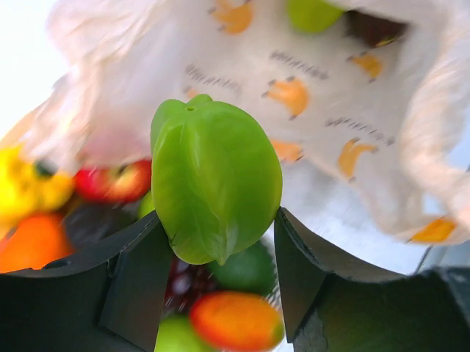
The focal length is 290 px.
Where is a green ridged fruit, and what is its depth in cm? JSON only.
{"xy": [217, 176], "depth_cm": 10.9}
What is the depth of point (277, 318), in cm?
24.1
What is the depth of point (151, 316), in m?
0.11
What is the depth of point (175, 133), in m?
0.10
